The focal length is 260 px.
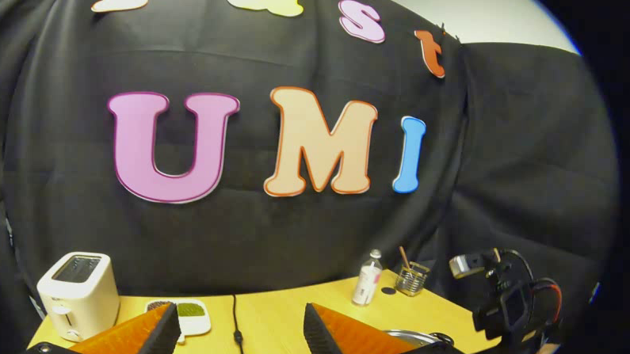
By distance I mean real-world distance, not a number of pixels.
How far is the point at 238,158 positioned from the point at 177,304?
42.8 cm

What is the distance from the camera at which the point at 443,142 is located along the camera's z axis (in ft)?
3.012

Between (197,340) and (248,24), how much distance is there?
0.839m

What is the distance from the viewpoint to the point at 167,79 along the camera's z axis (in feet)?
1.479

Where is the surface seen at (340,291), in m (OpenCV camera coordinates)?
(0.095, 0.376, 0.677)

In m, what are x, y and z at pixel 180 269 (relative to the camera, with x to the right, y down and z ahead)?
(-0.322, 0.263, 0.520)

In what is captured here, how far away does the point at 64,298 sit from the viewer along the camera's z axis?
8.02 inches

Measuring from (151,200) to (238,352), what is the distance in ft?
1.373

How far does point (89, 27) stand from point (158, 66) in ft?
0.898

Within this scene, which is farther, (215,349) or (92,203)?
(92,203)

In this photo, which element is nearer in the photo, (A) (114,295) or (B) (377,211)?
(A) (114,295)

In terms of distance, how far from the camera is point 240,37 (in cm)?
51.5

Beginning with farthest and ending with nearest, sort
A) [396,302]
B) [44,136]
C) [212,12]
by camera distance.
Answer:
1. [396,302]
2. [212,12]
3. [44,136]

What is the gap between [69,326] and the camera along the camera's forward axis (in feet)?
0.642

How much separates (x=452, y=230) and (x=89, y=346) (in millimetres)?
1187

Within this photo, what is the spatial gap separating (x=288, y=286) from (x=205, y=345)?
0.347 m

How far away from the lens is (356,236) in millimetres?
767

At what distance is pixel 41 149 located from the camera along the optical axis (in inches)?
12.43

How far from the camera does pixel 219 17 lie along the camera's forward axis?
48.7 cm

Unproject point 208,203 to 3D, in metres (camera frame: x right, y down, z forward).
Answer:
(-0.239, 0.069, 0.529)

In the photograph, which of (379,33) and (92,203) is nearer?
(92,203)

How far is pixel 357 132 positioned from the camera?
2.245 feet

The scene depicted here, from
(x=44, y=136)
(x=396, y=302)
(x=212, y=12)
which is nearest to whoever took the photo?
(x=44, y=136)
